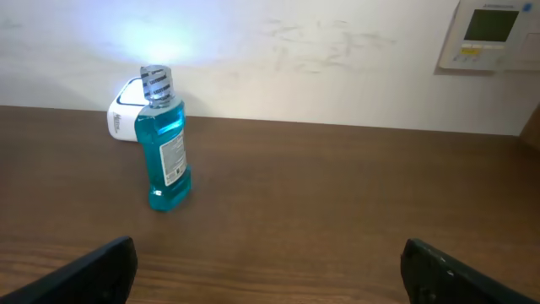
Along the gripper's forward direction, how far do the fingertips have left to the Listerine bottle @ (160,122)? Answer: 21.3 cm
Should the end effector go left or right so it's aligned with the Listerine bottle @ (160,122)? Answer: left
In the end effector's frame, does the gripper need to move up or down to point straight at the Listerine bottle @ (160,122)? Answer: down
